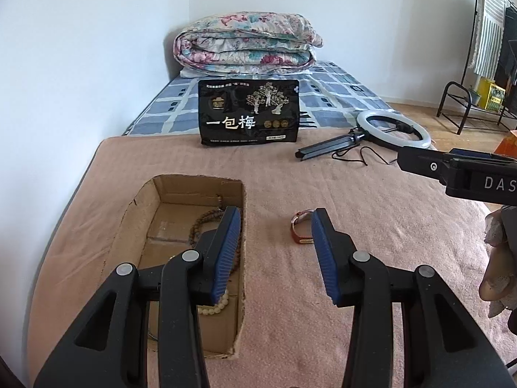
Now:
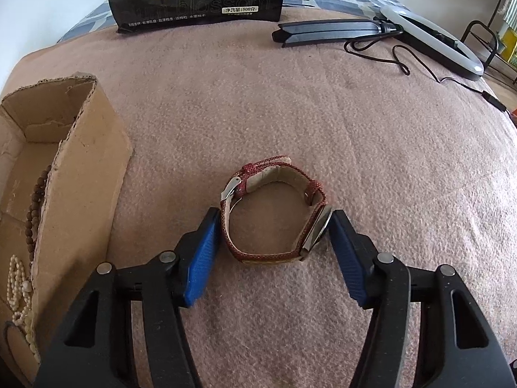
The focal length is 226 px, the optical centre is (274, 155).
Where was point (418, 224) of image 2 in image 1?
[364, 230]
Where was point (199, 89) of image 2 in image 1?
[267, 184]
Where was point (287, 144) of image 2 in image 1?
[308, 206]
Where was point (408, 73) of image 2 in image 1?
[367, 165]
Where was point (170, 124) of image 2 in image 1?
[259, 200]
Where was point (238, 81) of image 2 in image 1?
[284, 180]
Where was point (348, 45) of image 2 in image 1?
[334, 154]
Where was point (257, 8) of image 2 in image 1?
[285, 136]
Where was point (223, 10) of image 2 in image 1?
[267, 138]
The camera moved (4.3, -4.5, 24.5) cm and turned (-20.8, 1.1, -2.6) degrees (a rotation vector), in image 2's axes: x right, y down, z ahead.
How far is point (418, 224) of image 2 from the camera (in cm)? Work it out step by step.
Match in image 1: (364, 230)
Lens distortion: too large to triangulate
Depth ≈ 12.6 cm
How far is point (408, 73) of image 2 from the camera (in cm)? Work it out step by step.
Match in image 1: (367, 165)
Lens distortion: too large to triangulate
Depth ≈ 23.1 cm
